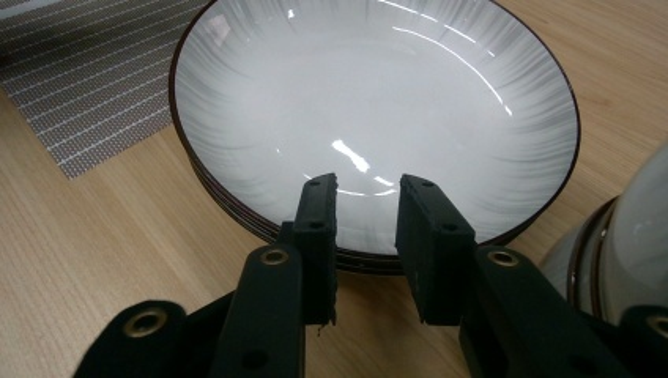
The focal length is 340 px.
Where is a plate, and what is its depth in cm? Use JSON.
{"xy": [371, 101], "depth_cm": 19.7}
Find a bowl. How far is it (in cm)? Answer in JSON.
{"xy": [629, 237], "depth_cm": 8.1}
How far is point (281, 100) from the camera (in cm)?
19.0
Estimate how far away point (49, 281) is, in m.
0.14
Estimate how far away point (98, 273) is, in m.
0.14
